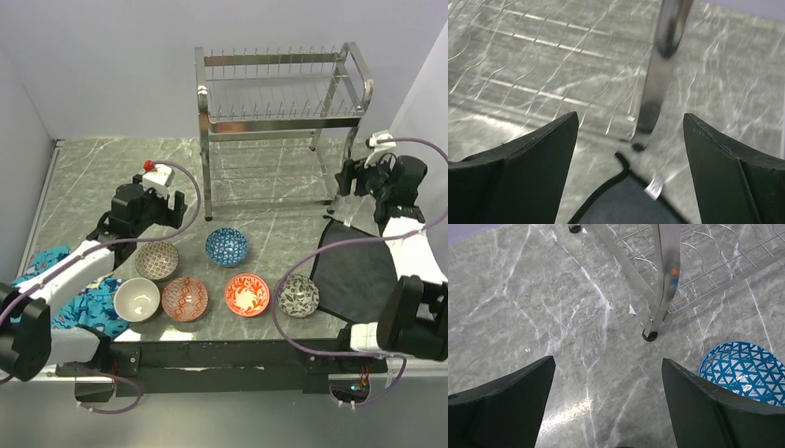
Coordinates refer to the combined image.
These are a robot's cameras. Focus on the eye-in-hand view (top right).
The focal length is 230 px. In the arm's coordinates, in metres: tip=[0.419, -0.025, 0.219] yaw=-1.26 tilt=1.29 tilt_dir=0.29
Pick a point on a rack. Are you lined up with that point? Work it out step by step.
Rack: at (678, 4)
Where the gripper would land if lowered straight down: (629, 158)
Error right in the picture: about 0.030 m
Error up in the picture: about 0.063 m
Picture right, in the arm's axes = (cos(yaw), sin(yaw)) = (cos(-1.26), sin(-1.26)) = (0.306, -0.952)
Picture up, in the arm's axes = (-sin(yaw), cos(yaw)) = (0.952, 0.306)
Move = error right * picture right + error up * picture up = 0.030 * (0.306, -0.952) + 0.063 * (0.952, 0.306) = (0.069, -0.009) m
Goal = tip + move = (0.419, -0.025) + (0.069, -0.009) = (0.488, -0.034) m
Length of the move = sqrt(0.069^2 + (-0.009)^2) = 0.070 m
Lined up (within 0.02 m)? 0.070 >= 0.02, so no
